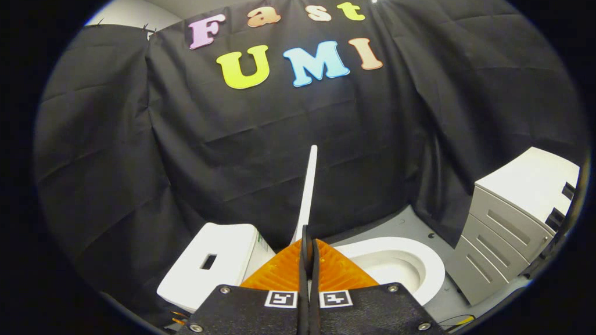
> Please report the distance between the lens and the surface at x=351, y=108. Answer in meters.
1.082 m.
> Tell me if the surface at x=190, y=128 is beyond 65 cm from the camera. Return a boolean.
True
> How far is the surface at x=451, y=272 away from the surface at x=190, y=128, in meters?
1.622 m.
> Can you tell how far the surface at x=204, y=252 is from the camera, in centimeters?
40.4 cm.
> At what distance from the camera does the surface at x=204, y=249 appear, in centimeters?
41.7 cm.
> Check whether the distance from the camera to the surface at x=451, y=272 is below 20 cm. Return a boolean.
False
